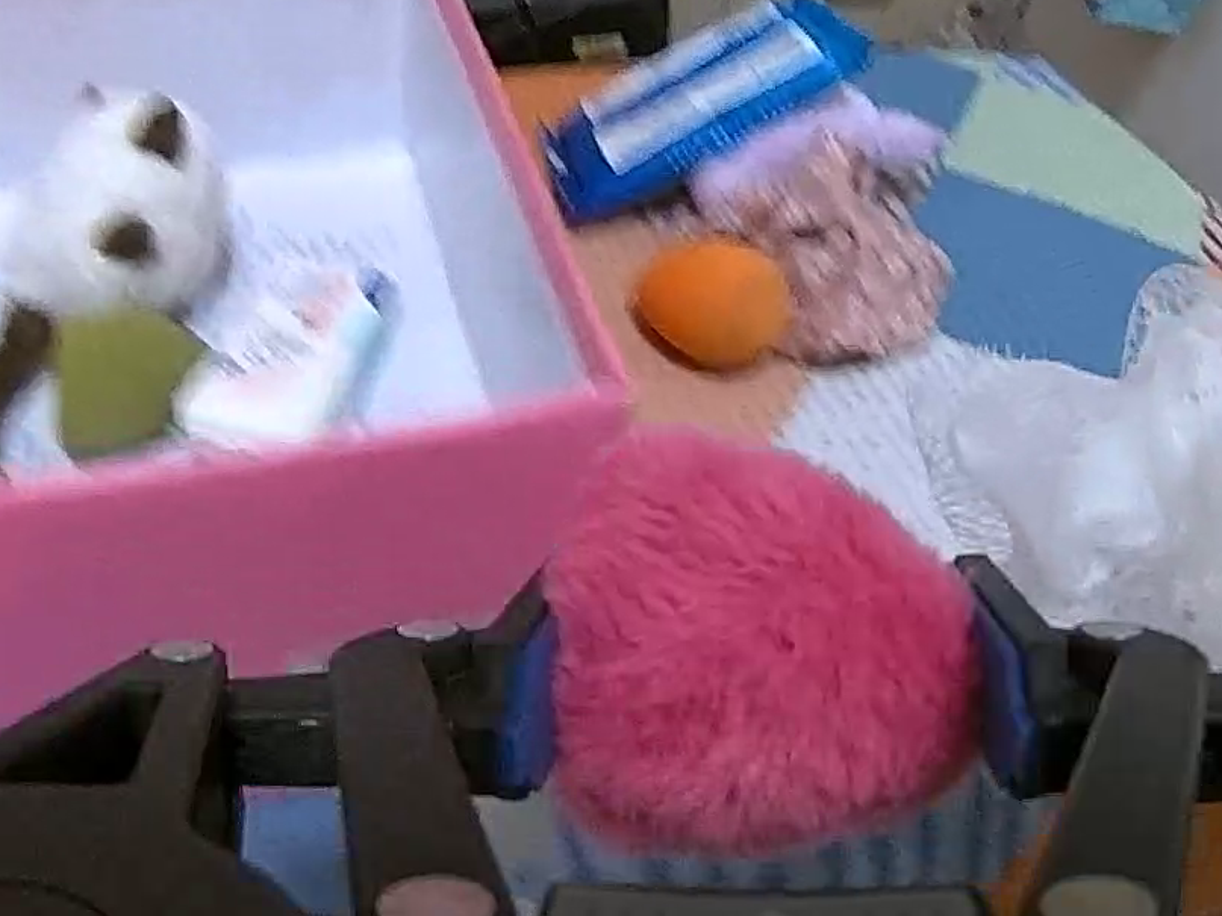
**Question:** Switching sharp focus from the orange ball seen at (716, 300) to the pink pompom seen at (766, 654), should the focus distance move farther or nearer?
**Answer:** nearer

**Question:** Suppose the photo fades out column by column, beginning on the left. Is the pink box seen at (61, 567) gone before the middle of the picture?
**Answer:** yes

